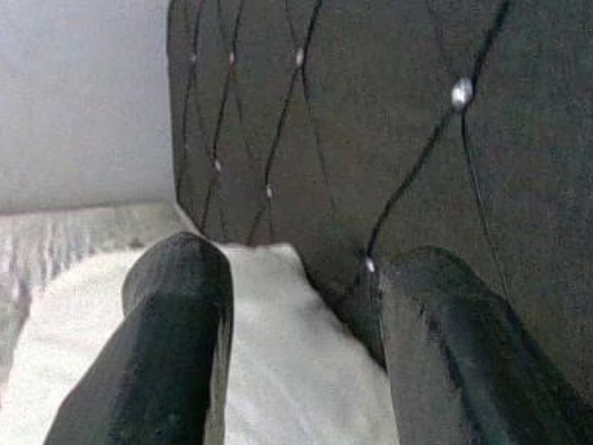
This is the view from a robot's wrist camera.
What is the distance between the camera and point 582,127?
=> Approximately 342 mm
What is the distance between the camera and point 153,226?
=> Approximately 1274 mm
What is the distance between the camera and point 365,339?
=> Approximately 605 mm
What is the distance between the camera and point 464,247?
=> Approximately 444 mm
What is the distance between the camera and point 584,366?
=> Approximately 350 mm
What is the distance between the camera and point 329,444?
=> Approximately 351 mm
